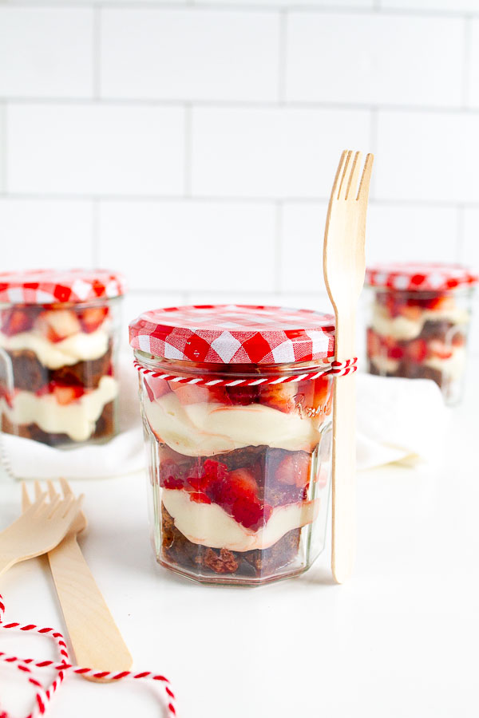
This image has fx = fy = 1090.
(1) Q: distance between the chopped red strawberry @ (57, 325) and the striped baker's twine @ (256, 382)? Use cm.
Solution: 18.1
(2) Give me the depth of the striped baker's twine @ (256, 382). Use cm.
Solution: 41.4
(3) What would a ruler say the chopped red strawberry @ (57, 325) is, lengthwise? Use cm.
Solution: 2.3
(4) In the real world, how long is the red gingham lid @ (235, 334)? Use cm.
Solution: 7.9
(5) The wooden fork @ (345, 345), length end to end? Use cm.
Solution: 17.0
